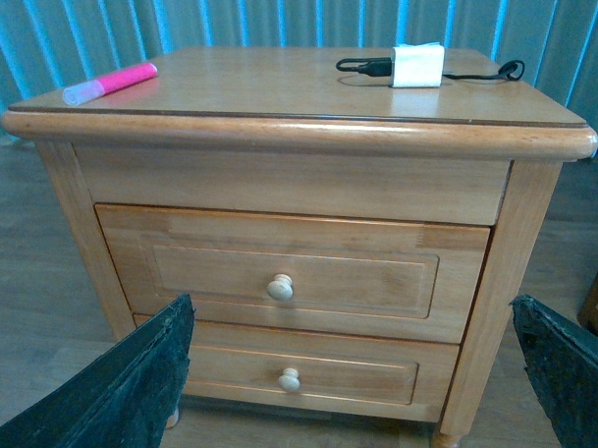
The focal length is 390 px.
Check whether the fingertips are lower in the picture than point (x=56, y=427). no
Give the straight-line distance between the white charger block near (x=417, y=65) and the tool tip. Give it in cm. 33.5 centimetres
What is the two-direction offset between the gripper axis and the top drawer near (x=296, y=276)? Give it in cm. left 2.7 centimetres, then down 17.8 centimetres
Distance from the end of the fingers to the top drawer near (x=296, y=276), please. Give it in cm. 29.5 centimetres
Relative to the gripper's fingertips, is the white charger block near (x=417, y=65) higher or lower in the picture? higher
